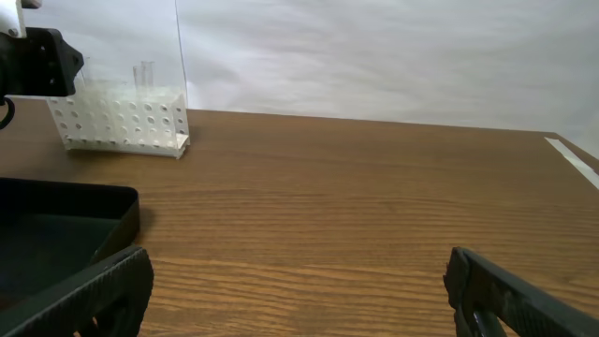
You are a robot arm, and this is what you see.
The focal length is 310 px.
[INFO] camera range to the spot at (460, 287): 0.09 metres
[INFO] the spot at (226, 306) depth estimate: 0.27 metres
[INFO] d(the spot at (487, 212), the spot at (61, 178)): 0.57 metres
[INFO] more remote of the spot at (61, 178) and the spot at (263, 103): The spot at (263, 103)
[INFO] range to the spot at (365, 288): 0.29 metres
[INFO] the spot at (374, 139) vs the spot at (487, 212) nearer: The spot at (487, 212)
[INFO] spatial distance the spot at (226, 306) to the spot at (263, 103): 0.44 metres
